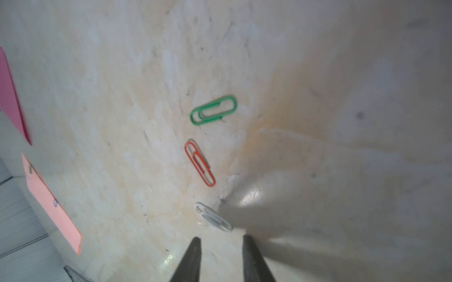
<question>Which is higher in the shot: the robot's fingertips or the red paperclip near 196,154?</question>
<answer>The red paperclip near 196,154.</answer>
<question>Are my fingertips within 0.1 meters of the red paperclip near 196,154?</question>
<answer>Yep.</answer>
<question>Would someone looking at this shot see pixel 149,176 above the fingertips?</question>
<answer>Yep.</answer>
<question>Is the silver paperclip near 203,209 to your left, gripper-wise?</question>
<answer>Yep.</answer>
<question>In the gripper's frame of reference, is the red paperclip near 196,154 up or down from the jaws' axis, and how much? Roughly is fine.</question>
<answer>Up 2 inches.</answer>
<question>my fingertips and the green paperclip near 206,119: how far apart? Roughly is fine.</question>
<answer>About 3 inches.</answer>
